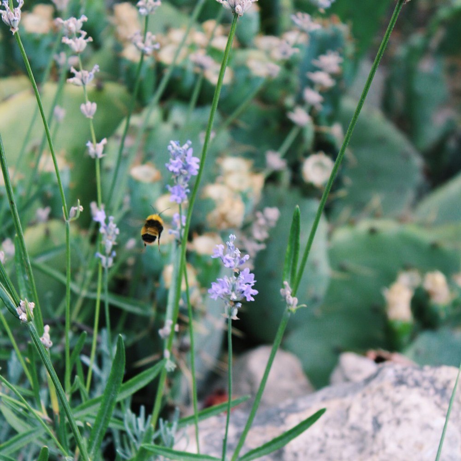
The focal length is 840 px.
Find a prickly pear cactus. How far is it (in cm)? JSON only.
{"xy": [273, 267], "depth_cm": 70.4}
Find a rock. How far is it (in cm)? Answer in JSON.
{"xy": [277, 378], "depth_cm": 70.5}
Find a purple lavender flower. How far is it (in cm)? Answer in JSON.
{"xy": [233, 281], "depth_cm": 35.1}
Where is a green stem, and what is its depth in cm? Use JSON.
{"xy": [190, 214], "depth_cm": 38.6}
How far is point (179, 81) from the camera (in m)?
0.666
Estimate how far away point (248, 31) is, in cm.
75.8
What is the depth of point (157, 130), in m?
0.635
